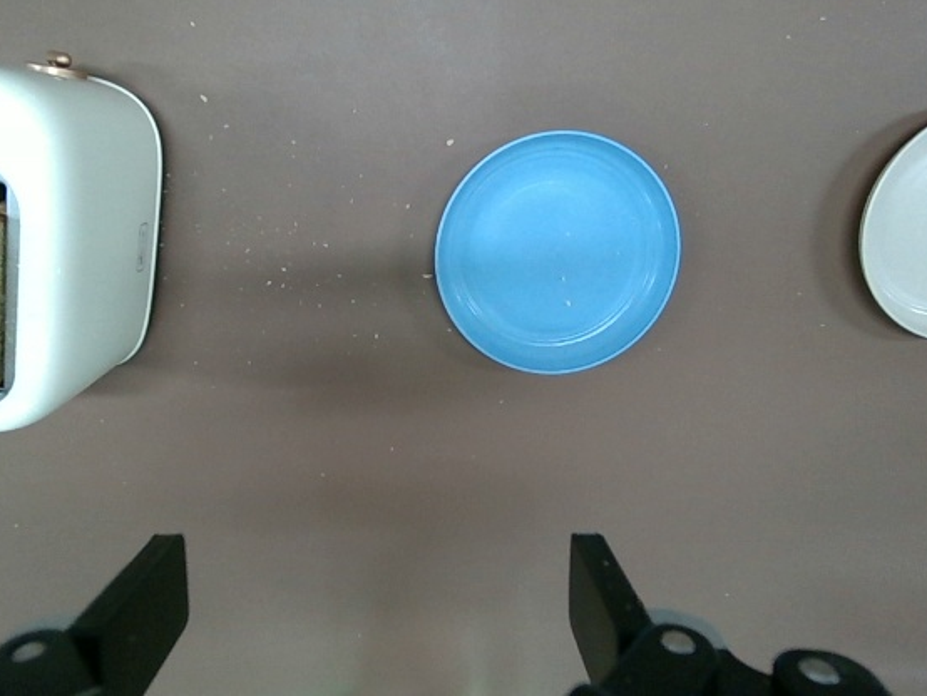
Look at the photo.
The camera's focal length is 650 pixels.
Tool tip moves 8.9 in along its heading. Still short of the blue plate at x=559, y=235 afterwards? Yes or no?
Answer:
Yes.
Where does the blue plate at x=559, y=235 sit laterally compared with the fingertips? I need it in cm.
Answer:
Right 12.3 cm.
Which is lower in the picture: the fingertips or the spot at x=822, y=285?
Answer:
The fingertips.
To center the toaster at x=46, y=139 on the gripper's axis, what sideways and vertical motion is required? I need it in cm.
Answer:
Left 20.4 cm; up 13.6 cm.
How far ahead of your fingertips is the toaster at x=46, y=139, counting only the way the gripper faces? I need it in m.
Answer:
Approximately 0.214 m.
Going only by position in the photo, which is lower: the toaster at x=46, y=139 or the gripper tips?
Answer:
The gripper tips.
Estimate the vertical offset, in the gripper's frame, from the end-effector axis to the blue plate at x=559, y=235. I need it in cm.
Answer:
Up 8.4 cm.
